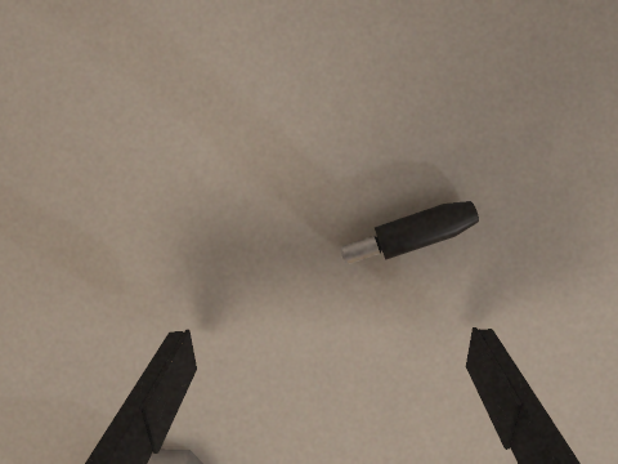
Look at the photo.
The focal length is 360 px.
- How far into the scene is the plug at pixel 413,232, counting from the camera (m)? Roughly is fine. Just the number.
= 0.09
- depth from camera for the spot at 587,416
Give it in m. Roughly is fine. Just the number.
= 0.13
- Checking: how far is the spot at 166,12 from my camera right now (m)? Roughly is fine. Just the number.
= 0.09
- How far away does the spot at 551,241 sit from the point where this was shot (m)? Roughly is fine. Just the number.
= 0.10
